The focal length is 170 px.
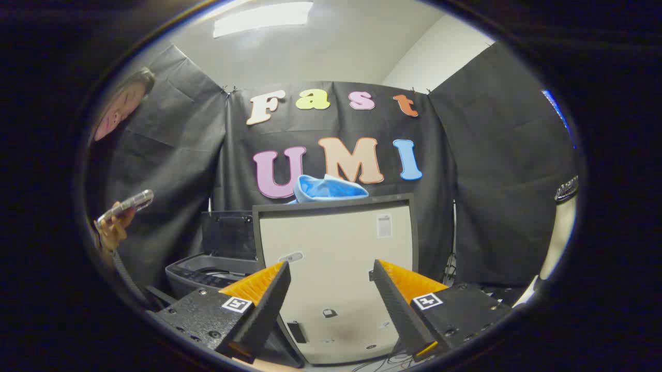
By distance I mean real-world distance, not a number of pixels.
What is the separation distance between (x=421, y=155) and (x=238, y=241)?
3.760 feet

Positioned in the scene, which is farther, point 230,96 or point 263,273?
point 230,96

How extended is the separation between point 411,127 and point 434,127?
0.200 m

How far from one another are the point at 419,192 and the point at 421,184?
0.062 meters

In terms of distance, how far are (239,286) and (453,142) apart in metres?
1.356

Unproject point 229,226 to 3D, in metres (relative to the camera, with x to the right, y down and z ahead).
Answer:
(-0.449, 0.165, 0.609)

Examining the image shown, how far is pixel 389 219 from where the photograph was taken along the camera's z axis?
0.339 metres

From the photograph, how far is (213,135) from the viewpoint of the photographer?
76.0cm

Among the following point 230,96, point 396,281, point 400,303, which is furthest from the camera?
point 230,96

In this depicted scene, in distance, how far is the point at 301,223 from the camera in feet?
1.047

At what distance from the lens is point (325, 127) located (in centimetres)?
91.9

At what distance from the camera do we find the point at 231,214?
612mm

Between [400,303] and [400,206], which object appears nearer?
[400,303]

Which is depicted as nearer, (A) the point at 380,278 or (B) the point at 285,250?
(A) the point at 380,278

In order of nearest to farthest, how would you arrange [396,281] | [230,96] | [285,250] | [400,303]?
[400,303], [396,281], [285,250], [230,96]

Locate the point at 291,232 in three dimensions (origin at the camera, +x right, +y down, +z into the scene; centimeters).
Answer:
(-8.5, 8.9, 31.3)

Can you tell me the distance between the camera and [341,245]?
12.46 inches

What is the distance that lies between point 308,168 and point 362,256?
2.155 feet

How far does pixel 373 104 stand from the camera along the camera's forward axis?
39.06 inches

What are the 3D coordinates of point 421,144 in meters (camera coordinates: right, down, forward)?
(0.570, -0.365, 0.984)

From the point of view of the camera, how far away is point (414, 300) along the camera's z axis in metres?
0.068

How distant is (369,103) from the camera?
3.245 ft

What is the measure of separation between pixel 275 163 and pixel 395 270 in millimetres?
878
